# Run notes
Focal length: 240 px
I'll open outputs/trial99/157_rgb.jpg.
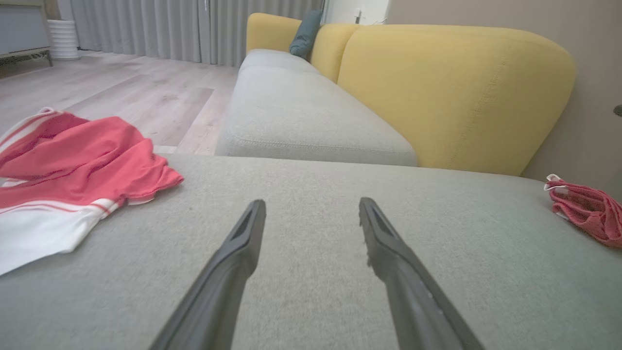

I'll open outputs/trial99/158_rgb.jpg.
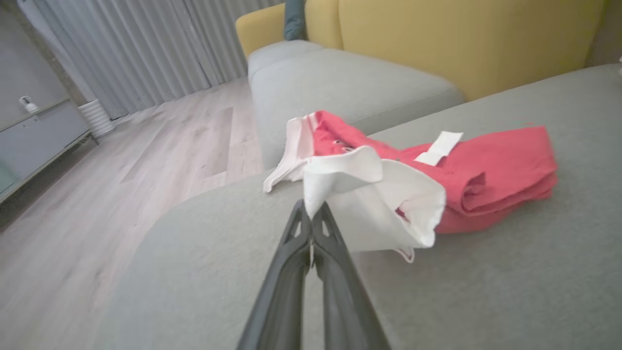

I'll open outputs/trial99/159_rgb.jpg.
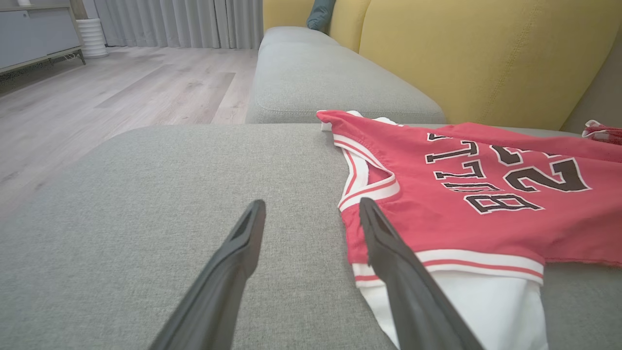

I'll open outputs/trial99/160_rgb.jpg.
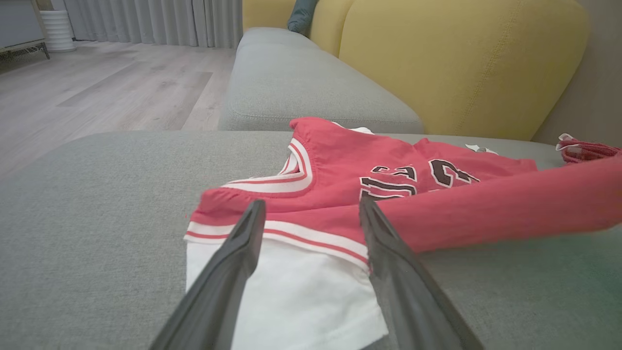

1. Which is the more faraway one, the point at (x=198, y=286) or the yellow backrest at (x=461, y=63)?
The yellow backrest at (x=461, y=63).
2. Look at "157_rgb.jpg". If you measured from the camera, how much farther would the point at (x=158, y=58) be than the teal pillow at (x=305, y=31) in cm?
About 88.6 centimetres.
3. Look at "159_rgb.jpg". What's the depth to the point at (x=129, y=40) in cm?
About 301.4 centimetres.
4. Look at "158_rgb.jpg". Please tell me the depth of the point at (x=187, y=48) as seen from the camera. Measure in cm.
About 305.3 centimetres.
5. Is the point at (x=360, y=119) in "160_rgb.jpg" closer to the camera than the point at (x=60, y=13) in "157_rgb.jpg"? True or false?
True.
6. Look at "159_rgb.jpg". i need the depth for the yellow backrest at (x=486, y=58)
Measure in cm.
About 58.3 centimetres.
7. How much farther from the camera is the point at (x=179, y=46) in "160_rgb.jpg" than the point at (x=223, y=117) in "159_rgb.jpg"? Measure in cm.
165.4 centimetres.
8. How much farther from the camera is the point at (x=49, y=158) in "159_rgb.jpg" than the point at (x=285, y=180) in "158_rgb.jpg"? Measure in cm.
54.9 centimetres.
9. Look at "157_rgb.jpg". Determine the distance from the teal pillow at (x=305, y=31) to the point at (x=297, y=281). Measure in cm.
About 242.8 centimetres.
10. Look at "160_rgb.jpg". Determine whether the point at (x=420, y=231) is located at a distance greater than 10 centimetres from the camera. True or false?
True.
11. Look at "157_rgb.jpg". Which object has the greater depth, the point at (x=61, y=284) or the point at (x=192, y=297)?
The point at (x=61, y=284).
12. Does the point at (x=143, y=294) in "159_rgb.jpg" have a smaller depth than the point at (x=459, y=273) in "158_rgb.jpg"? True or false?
True.
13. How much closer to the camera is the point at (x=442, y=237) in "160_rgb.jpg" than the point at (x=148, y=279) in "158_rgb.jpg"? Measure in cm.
11.4 centimetres.
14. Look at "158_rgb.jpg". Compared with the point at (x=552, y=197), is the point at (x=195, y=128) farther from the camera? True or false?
True.
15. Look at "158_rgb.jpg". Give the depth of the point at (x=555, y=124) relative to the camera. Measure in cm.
About 31.3 centimetres.
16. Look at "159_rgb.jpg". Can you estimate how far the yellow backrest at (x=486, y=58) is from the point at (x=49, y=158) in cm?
About 158.2 centimetres.
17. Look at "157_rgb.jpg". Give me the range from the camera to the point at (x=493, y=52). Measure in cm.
About 54.6 centimetres.
